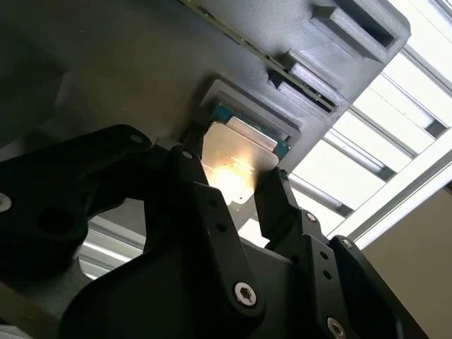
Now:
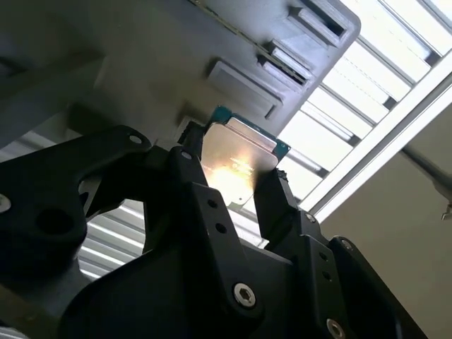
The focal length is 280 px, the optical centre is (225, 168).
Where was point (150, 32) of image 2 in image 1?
[124, 41]
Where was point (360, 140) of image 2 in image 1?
[395, 173]
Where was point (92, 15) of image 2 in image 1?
[43, 17]
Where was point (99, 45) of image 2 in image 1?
[57, 58]
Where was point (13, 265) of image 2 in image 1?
on the gripper
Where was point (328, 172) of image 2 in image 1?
[352, 211]
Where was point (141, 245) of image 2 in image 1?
hidden
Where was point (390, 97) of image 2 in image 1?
[435, 121]
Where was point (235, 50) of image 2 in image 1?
[238, 64]
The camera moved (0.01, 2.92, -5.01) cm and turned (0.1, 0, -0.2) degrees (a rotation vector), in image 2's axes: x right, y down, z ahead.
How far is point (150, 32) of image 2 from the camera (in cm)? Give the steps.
In image 1: (124, 41)
Lens distortion: small
With the camera's turn undone = (124, 41) rotated by (-0.1, 0, 0.2) degrees = (125, 41)
Disparity in x = 125 - 150 = -25 px
Pixels from centre = 125 - 225 = -100 px
Depth = (focal length × move right - pixels from centre × move ahead) / disparity = (280 × 0.01 - (-100) × (-5.01)) / (-25) = (2.8 - 501) / (-25) = -498.2 / (-25) = 19.9 cm
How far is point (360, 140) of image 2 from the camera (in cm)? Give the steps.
In image 1: (395, 173)
Lens distortion: small
With the camera's turn undone = (395, 173) rotated by (-0.1, 0, 0.2) degrees = (395, 174)
Disparity in x = 395 - 360 = 35 px
Pixels from centre = 395 - 225 = 170 px
Depth = (focal length × move right - pixels from centre × move ahead) / disparity = (280 × 0.01 - 170 × (-5.01)) / 35 = (2.8 - (-851.7)) / 35 = 854.5 / 35 = 24.4 cm
